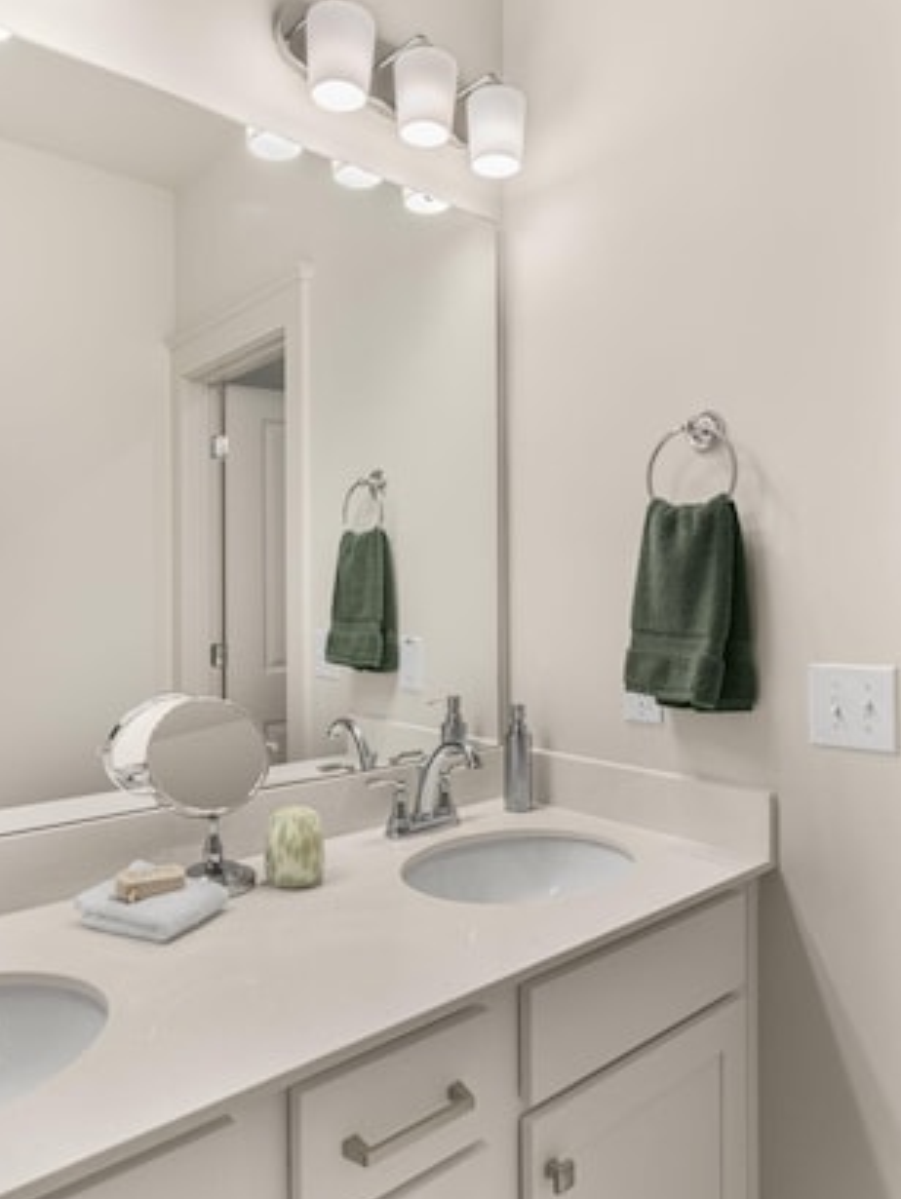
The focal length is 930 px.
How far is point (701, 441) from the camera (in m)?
1.506
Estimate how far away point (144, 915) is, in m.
1.147
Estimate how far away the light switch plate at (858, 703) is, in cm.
134.9
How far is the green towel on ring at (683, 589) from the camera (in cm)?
145.7
